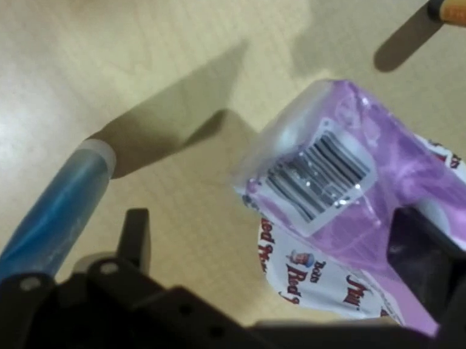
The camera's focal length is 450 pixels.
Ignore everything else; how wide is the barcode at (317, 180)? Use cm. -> 3.3 cm
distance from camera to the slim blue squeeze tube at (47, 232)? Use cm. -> 17.2 cm
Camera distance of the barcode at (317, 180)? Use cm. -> 16.6 cm
